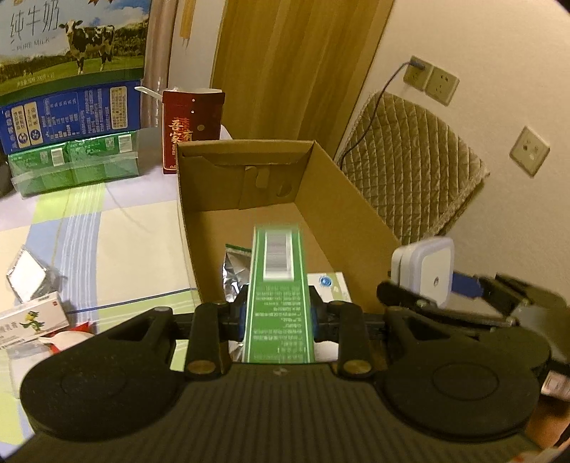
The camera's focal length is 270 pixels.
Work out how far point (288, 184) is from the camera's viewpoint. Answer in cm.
Roughly 43.7 cm from the viewpoint.
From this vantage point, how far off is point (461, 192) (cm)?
That's 51.0 cm.
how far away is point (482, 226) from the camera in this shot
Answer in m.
Roughly 0.535 m from the viewpoint.
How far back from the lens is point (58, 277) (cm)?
26.5 cm.
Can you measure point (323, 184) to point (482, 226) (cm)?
Best guess: 47.8 cm.
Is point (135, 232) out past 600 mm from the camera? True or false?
False
